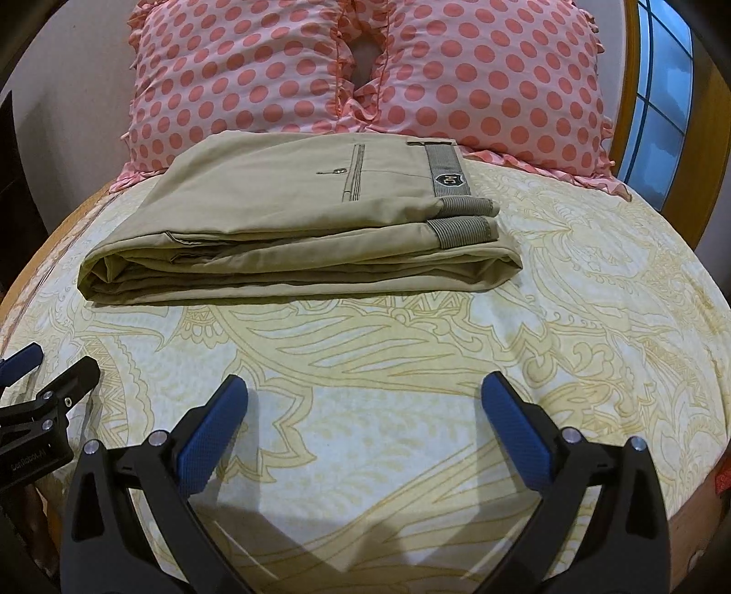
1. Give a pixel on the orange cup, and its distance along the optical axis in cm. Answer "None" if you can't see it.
None
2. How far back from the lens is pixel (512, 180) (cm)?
27.4 cm
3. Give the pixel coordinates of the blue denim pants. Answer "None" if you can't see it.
None
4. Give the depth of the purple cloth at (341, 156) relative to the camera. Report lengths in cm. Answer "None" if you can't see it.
None
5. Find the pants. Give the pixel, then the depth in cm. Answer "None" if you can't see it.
(293, 220), 13.7 cm
